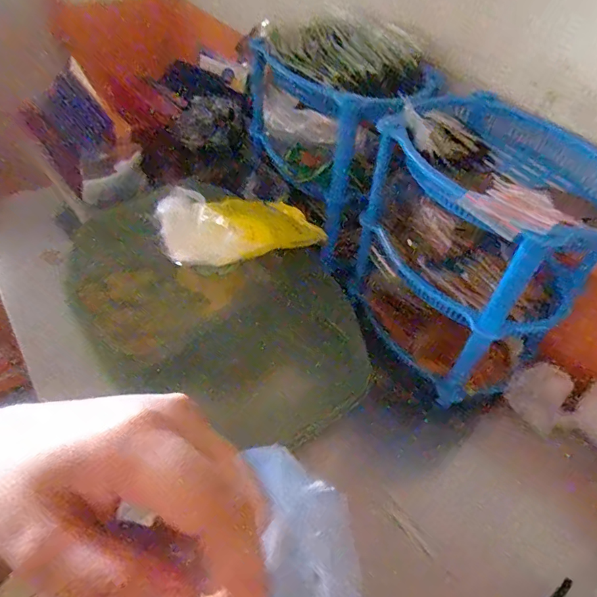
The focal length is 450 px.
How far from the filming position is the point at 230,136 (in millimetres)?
841

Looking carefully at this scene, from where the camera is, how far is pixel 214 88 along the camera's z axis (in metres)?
0.788

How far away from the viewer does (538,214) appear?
417 millimetres

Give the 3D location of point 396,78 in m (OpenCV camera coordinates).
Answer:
(0.138, -0.309, 0.646)

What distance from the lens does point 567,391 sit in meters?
0.622

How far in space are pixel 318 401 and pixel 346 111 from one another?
1.364 ft

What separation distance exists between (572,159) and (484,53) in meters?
0.192

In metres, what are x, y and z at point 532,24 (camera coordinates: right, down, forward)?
(0.280, -0.328, 0.554)

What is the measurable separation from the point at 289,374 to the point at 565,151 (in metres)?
0.448

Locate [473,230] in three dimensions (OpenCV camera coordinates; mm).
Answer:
(224, -87, 585)

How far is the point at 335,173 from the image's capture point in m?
0.670

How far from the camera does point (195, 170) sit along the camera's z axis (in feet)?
2.829

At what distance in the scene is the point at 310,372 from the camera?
2.207ft

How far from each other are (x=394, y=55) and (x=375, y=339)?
16.09 inches

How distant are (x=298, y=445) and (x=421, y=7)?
642 millimetres

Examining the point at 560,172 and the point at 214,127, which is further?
the point at 214,127

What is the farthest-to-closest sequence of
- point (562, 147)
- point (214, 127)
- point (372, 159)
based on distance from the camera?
point (214, 127), point (372, 159), point (562, 147)

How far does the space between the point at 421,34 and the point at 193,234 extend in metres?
0.425

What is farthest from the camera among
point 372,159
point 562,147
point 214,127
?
point 214,127

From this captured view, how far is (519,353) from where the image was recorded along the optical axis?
2.079 feet

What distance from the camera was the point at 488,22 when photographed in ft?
1.927

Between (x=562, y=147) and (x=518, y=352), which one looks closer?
(x=562, y=147)

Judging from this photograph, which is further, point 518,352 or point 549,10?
point 518,352
